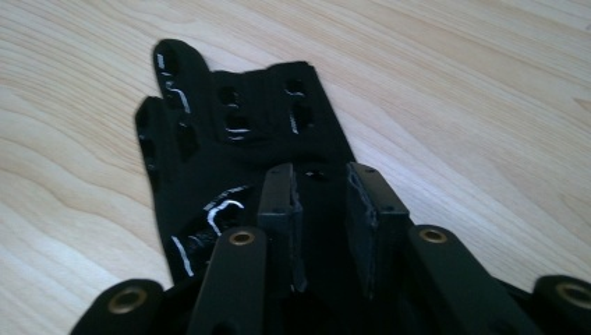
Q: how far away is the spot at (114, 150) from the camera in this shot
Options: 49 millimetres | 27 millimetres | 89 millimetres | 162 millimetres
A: 162 millimetres
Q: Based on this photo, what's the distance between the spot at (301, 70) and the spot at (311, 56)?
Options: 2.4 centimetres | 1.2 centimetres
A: 2.4 centimetres
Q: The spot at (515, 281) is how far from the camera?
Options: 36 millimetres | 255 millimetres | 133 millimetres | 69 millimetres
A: 133 millimetres
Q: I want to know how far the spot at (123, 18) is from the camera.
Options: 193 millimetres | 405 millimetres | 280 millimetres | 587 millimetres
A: 193 millimetres
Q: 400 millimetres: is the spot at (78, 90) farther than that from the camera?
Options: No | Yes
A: No
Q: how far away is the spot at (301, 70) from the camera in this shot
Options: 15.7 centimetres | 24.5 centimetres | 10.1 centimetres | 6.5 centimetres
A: 15.7 centimetres
